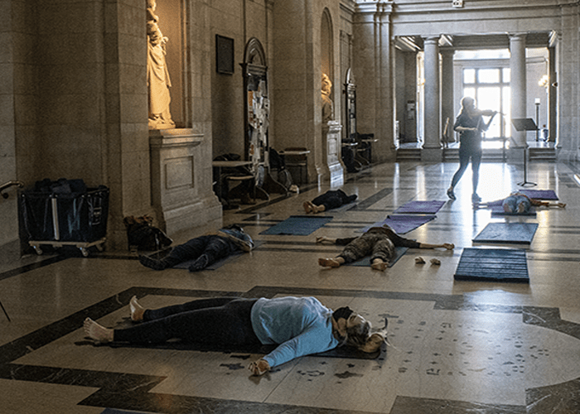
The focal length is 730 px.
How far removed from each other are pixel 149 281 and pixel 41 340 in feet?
6.20

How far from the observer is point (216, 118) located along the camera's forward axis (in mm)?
13781

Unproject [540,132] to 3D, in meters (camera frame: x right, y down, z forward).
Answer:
(13.04, -3.90, 37.84)

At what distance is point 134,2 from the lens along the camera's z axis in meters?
8.96

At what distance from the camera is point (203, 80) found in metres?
10.9

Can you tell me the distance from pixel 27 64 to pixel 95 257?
2429mm

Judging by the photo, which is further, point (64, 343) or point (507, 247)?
point (507, 247)

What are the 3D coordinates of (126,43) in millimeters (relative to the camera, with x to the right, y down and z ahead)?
(-1977, -1977, 8789)

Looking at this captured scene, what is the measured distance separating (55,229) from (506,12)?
65.2 ft

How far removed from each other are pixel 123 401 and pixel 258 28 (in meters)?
12.8

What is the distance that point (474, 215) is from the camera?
11062mm

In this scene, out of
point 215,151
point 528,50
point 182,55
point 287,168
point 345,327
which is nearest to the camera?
point 345,327

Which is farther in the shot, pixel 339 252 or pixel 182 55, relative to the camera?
pixel 182 55

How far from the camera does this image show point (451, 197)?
526 inches

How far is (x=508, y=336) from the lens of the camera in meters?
4.94

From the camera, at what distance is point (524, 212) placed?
35.8 feet

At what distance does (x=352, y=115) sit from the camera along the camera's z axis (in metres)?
24.2

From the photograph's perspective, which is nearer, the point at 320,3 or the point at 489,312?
the point at 489,312

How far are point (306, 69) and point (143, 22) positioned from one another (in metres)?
7.83

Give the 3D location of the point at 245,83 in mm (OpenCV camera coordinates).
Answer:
(-835, -2332, 13695)

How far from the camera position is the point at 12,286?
6785 millimetres

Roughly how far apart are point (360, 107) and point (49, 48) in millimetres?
17812

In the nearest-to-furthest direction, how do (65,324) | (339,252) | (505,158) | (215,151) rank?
(65,324)
(339,252)
(215,151)
(505,158)
